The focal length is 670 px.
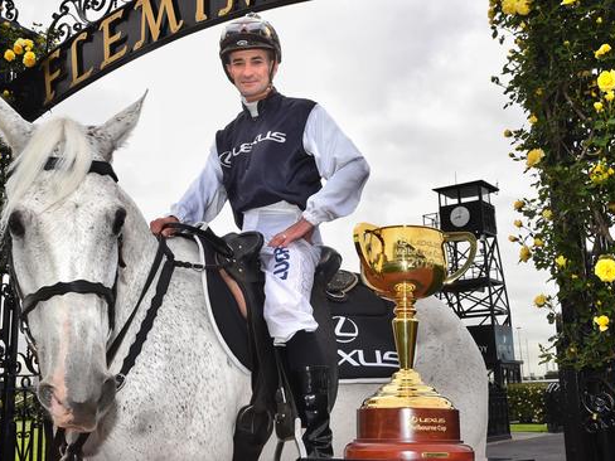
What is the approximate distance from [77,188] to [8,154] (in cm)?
429

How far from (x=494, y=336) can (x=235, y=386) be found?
1867cm

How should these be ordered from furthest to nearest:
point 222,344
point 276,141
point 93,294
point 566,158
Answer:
1. point 566,158
2. point 276,141
3. point 222,344
4. point 93,294

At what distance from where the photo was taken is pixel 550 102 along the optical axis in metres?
3.88

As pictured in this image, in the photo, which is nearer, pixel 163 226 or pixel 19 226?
pixel 19 226

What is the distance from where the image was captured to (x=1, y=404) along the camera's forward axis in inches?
227

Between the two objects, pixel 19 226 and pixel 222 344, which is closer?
pixel 19 226

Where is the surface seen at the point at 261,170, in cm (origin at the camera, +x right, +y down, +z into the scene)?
(-22, -28, 313)

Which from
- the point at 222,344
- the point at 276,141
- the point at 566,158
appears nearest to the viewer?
the point at 222,344

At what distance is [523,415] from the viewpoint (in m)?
25.6

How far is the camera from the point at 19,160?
2436mm

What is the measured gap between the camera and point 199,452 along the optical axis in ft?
8.01

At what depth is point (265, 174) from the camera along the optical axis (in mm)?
3132

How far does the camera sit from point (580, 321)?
11.9ft

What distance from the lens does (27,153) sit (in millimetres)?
2398

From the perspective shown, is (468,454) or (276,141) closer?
(468,454)

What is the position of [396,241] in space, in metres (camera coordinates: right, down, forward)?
(0.33, 0.04, 2.46)

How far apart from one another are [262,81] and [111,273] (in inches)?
56.5

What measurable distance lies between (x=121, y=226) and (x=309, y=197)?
1057 millimetres

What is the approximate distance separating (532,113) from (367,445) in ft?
7.93

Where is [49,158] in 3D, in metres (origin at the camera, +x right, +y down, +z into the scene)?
(-0.93, -0.26, 2.40)

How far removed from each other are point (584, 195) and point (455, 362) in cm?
113

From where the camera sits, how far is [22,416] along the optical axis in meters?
5.98
